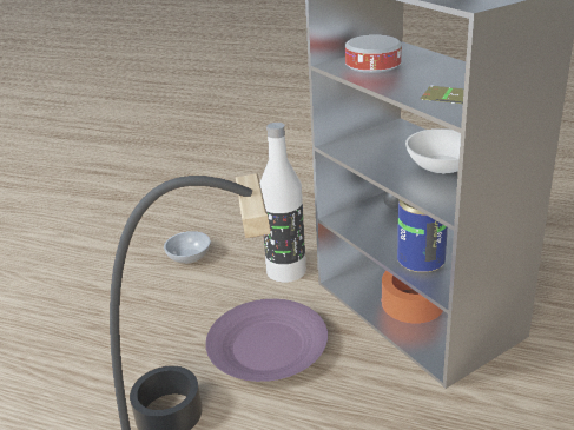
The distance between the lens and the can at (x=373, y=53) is 37.7 in.
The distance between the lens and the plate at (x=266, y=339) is 43.8 in.
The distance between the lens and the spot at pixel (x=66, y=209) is 60.8 in.
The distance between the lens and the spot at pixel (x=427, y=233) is 38.0 in.
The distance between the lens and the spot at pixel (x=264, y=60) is 94.9 in.
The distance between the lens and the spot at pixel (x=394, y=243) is 42.5 in.
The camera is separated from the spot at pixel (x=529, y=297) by 40.5 in.
